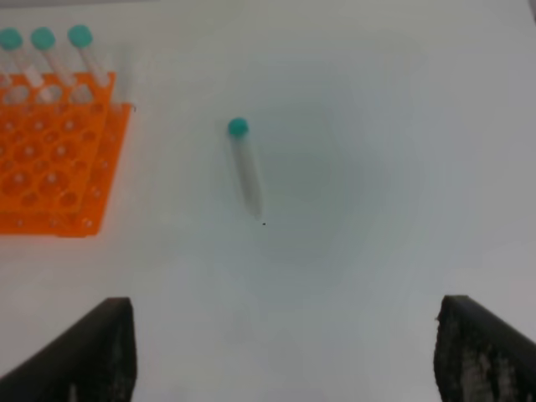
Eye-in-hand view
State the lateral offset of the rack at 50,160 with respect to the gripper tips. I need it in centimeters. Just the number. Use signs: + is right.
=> -20.1
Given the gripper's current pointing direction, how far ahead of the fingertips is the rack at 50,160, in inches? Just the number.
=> 13.7
